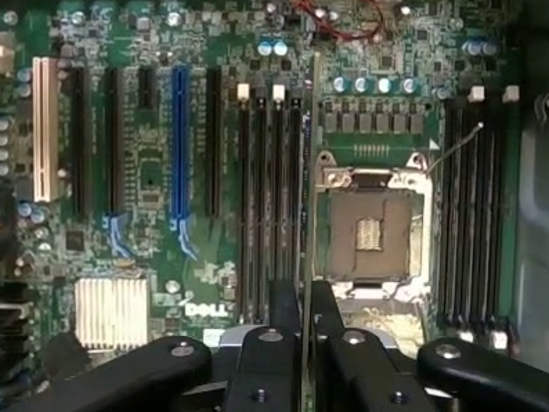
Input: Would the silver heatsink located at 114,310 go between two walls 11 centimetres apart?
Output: yep
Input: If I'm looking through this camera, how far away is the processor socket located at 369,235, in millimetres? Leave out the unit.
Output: 335
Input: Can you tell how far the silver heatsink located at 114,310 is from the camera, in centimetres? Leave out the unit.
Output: 33.7
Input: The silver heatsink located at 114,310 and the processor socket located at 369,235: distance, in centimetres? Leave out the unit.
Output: 16.5
